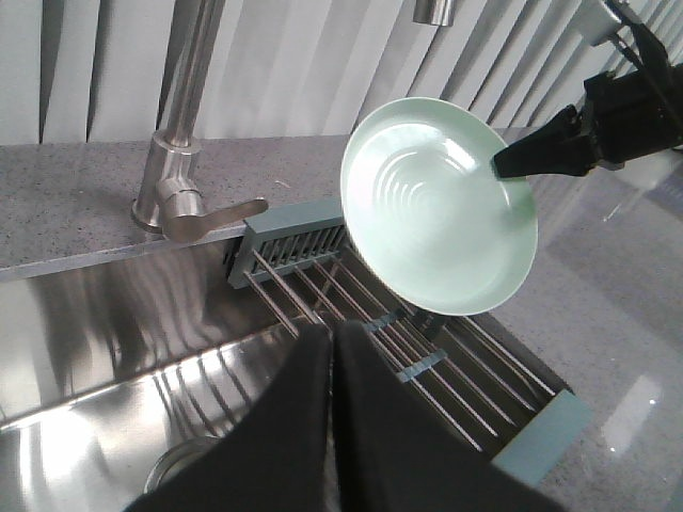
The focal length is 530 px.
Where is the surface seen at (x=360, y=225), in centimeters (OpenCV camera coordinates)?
(2.5, -0.7, 39.8)

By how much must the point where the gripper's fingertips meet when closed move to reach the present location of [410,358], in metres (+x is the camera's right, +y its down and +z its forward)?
(0.099, 0.117, 0.508)

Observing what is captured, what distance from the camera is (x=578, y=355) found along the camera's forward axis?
2.031ft

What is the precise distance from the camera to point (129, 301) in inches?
20.68

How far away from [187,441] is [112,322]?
156mm

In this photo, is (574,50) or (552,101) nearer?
(574,50)

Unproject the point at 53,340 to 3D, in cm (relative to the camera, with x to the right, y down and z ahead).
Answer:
(-25.1, 9.7, 49.2)

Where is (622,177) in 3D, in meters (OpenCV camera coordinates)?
(0.727, -0.142, 1.307)

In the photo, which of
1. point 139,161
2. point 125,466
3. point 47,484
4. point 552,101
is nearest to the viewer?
point 47,484

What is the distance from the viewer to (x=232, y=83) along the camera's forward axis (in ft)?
2.200

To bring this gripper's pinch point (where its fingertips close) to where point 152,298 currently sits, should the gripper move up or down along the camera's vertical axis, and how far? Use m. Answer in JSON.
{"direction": "down", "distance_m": 0.034}

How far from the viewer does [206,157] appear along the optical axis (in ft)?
2.139

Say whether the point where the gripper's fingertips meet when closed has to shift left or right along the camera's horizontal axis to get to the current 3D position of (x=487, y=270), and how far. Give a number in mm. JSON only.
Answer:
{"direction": "right", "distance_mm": 131}

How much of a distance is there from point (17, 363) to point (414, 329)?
0.427m

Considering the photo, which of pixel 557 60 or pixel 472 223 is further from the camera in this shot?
pixel 557 60

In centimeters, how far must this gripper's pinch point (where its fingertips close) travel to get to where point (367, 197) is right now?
30.1

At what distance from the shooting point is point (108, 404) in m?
0.571

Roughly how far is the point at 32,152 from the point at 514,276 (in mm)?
472

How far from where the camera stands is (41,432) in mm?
523

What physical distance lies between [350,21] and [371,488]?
2.457 feet

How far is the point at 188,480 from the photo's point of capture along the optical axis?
63 millimetres

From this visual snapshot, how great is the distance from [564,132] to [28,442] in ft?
1.817

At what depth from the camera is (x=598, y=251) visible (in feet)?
2.916

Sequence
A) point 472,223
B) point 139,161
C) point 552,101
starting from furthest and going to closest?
point 552,101 → point 139,161 → point 472,223

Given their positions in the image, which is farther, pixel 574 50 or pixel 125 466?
pixel 574 50

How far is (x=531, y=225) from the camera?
447 mm

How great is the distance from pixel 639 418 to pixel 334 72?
22.83 inches
